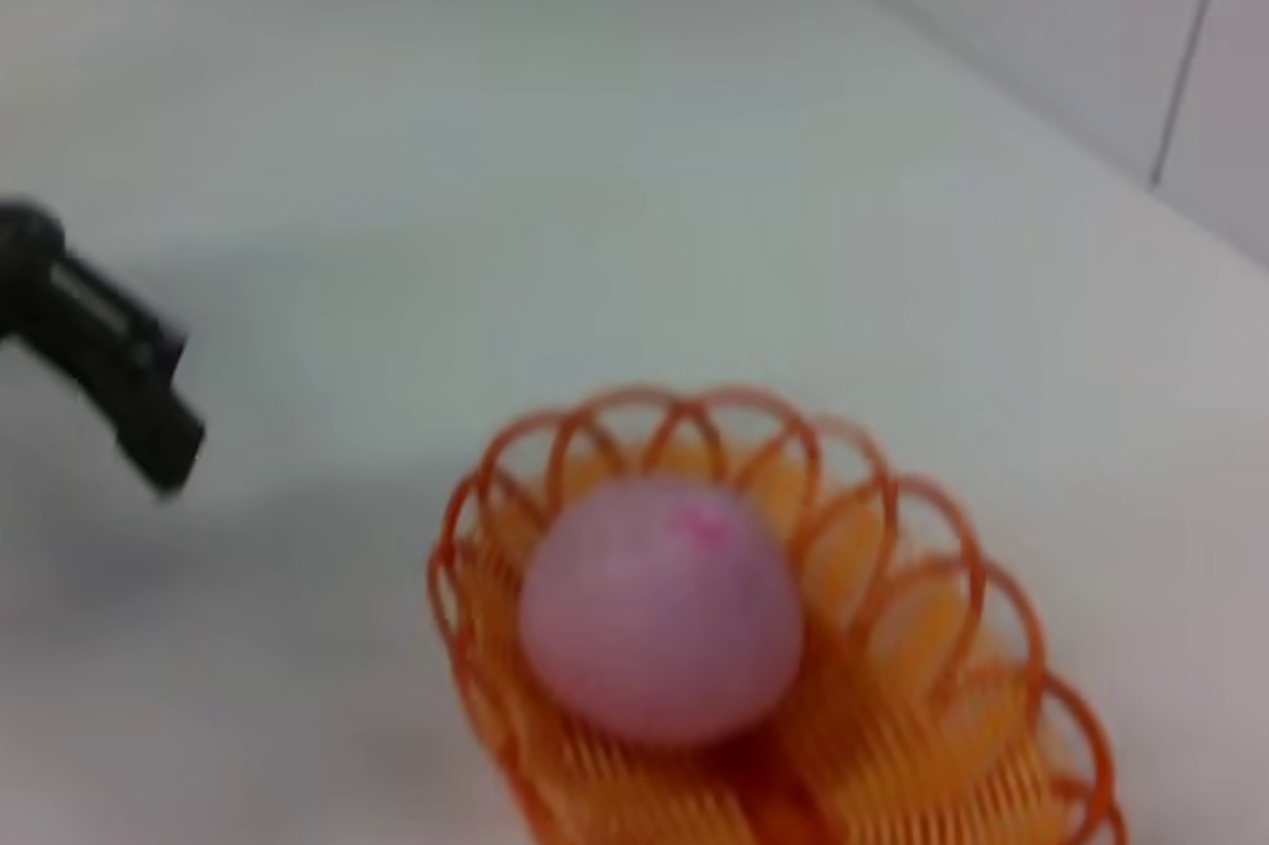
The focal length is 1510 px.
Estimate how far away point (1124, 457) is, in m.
0.444
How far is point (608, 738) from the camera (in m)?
0.356
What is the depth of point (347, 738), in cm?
36.8
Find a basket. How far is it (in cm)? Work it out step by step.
Pixel: (926, 783)
Edge pixels: (452, 664), (1047, 664)
Size in pixels = 1047 - 452 = 595 px
Actual size ~ 13.4 cm
Depth = focal length * actual size / size in pixels = 1510 * 13.4 / 595 = 34.0 cm
